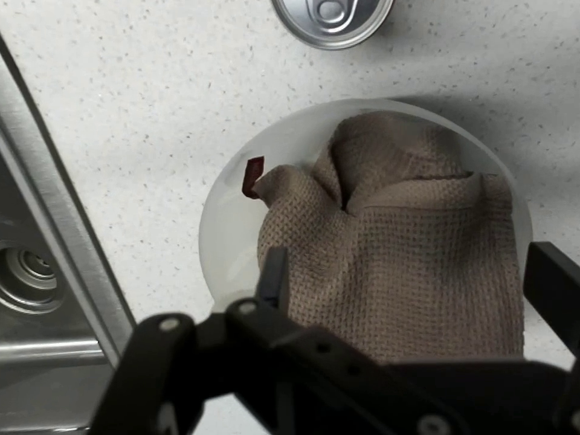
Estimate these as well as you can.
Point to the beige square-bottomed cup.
I don't see any beige square-bottomed cup in this image.
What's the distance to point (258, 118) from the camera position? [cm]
Maybe 32.0 centimetres.
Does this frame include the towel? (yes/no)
yes
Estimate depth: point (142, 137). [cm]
It's about 33.9 centimetres away.
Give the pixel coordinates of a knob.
I don't see any knob in this image.
